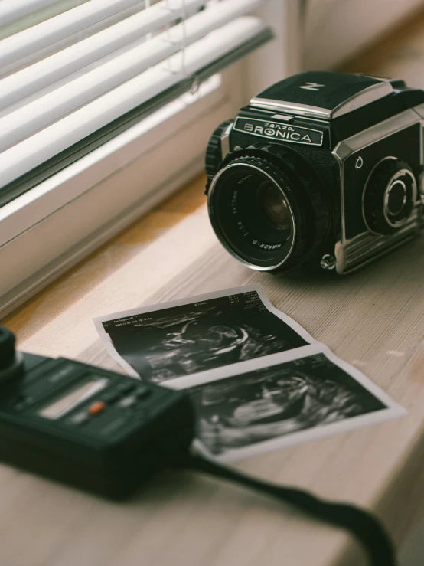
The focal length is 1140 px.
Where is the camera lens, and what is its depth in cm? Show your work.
Position in the image: (265, 213)
Endpoints: (219, 170), (306, 254)
Span in pixels = sqrt((306 - 219)^2 + (254 - 170)^2) = 121 px
True span: about 6.5 cm
Distance from the camera = focal length * true span / span in pixels = 1140 * 6.5 / 121 = 61.2 cm
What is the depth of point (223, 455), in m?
0.481
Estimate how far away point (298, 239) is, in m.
0.579
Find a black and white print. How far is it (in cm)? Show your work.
Position in the image: (243, 372)
Endpoints: (94, 319), (404, 413)
Span in pixels = sqrt((404 - 94)^2 + (413 - 319)^2) = 324 px
True span: about 15.2 cm
Distance from the camera = focal length * true span / span in pixels = 1140 * 15.2 / 324 = 53.5 cm
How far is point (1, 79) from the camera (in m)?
0.607
